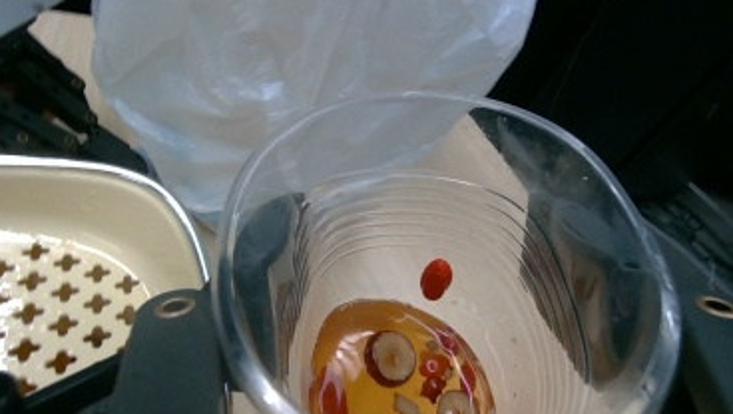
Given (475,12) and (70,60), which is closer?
(475,12)

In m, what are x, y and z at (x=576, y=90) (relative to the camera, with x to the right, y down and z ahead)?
(0.698, -0.387, 1.403)

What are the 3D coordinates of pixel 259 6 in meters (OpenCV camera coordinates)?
(-0.044, -0.083, 0.179)

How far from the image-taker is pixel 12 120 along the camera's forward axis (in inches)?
9.54

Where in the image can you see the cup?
[445, 257]

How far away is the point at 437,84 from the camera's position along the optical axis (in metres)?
0.227

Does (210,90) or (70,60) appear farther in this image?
(70,60)

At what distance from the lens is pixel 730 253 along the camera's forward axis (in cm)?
179.4

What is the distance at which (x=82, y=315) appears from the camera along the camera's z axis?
14.7 cm

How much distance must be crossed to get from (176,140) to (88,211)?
89 millimetres

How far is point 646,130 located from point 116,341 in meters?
1.723

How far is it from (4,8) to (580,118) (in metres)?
1.590

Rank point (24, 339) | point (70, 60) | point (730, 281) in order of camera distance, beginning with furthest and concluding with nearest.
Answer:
1. point (730, 281)
2. point (70, 60)
3. point (24, 339)

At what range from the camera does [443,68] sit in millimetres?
220

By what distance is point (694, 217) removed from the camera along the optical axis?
1919 mm

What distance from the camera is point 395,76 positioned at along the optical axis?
0.705 ft

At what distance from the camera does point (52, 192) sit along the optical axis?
15.6 cm

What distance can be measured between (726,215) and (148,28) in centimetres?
239.2
